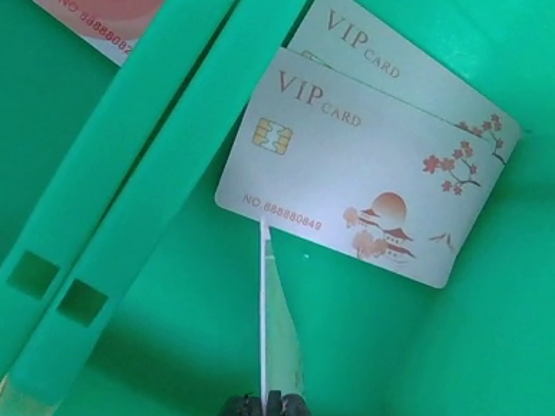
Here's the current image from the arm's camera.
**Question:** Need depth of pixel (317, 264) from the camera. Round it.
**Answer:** 19cm.

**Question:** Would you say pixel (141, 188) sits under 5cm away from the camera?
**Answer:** No.

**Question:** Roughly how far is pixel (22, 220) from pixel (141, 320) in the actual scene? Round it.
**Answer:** 5cm.

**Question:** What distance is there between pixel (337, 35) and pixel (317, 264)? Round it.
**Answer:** 8cm.

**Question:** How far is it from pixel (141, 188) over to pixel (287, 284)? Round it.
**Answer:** 10cm.

